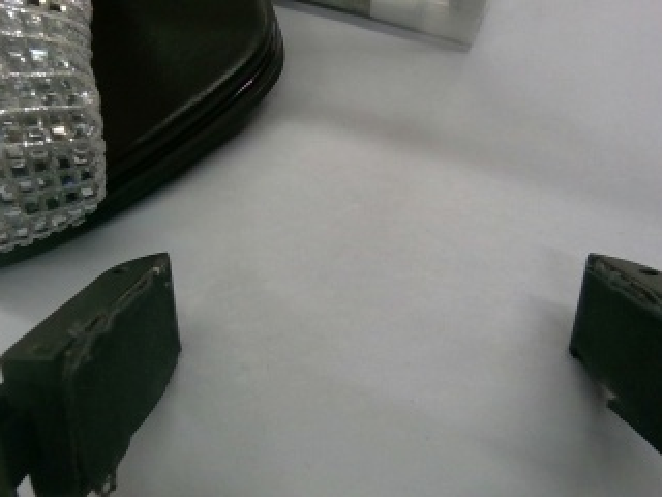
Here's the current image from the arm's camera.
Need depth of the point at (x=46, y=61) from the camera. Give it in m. 0.088 metres.
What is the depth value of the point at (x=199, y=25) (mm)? About 134 millimetres from the camera.
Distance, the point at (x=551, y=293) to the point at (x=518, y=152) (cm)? 4.4 centimetres
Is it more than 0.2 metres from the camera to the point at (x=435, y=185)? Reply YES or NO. NO
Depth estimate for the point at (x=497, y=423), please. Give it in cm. About 9.7 centimetres from the camera.
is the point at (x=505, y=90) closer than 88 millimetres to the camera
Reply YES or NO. NO
